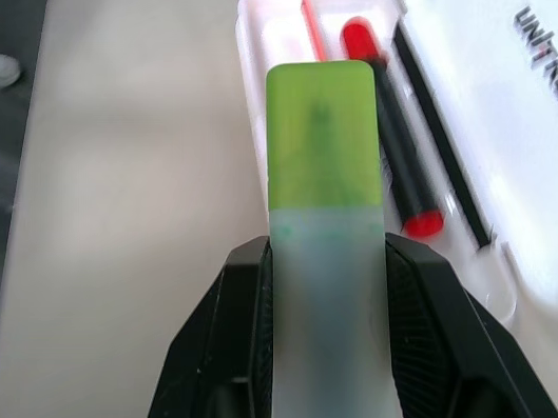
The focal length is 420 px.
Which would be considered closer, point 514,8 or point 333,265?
point 333,265

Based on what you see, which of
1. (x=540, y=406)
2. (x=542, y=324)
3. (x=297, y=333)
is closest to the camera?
(x=540, y=406)

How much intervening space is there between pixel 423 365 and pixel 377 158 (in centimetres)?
4.6

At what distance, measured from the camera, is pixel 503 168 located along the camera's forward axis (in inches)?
7.27

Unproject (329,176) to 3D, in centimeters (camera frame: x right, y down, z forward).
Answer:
(1.1, -0.7, 9.2)

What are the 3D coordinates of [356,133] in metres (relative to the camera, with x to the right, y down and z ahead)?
(0.017, -0.017, 0.094)

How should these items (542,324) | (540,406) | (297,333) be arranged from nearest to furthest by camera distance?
(540,406) → (297,333) → (542,324)

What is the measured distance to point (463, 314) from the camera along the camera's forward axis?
0.064m

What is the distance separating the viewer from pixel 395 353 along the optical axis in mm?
81

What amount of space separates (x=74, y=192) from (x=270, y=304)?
0.469 feet

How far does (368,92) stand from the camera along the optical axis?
0.097m

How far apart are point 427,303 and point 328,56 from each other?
189 mm

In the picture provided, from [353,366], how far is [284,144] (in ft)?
0.164

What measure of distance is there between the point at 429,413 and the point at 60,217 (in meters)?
0.170

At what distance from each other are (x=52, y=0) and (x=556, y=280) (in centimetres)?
29.9

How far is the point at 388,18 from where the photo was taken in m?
0.242

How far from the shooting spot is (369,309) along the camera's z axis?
8.5 centimetres

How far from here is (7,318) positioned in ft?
0.530

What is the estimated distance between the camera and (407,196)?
0.600 feet

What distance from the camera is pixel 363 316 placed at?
0.279 ft

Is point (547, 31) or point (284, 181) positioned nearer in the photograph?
point (284, 181)

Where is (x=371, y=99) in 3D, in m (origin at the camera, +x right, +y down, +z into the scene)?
(0.022, -0.025, 0.096)

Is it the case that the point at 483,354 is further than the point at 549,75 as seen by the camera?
No
